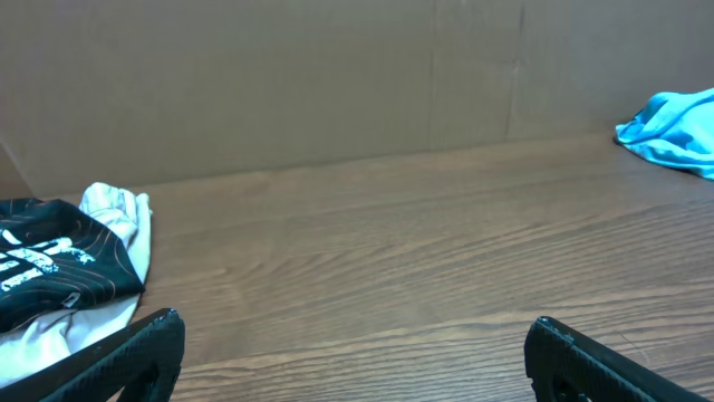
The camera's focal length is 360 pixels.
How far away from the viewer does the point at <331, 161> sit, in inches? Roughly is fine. 25 in
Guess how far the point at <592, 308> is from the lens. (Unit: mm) 312 mm
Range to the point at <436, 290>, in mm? 344 mm
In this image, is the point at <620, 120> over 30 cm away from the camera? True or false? True
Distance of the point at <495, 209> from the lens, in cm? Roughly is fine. 46 cm
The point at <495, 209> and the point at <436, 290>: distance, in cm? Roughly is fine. 17 cm
